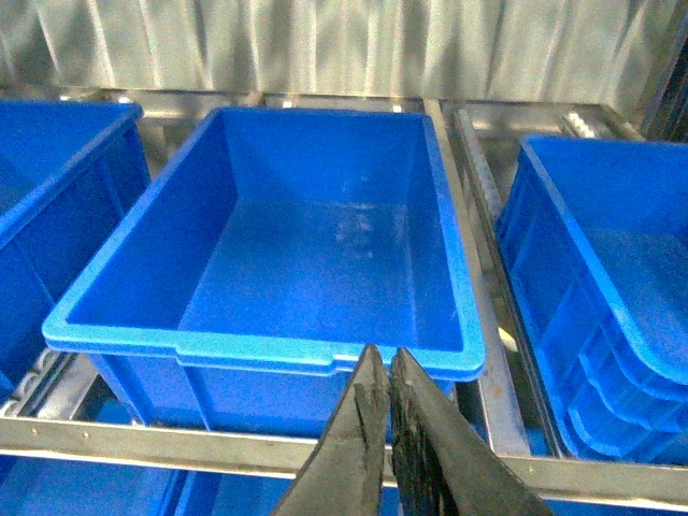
What is the range offset of the spot at pixel column 298, row 212 behind the spot at pixel column 95, row 178 in millimeters? A rough figure will do. Say it as you would aloud. one hundred seventy-six millimetres
Depth to the spot at pixel column 270, row 441, please. In millimeters, please. A rough figure will do. Say it as you would aloud. four hundred one millimetres
Find the depth of the spot at pixel column 159, row 397. In millimeters, please. A rough figure will do. Say it as you would aloud. four hundred sixteen millimetres
What's the distance to the spot at pixel column 369, row 286 from the camera position in millimeters? A rough figure will do. Say it as you would aloud. six hundred twenty-seven millimetres
How far off is the spot at pixel column 67, row 317 from whoever took this picture in millimeters? A rough figure will do. Say it as you would aloud. three hundred forty-four millimetres
I'd like the distance from the camera to the spot at pixel column 453, row 329. In millimeters, please. A rough figure will do. Say it as you would aloud. three hundred sixty millimetres
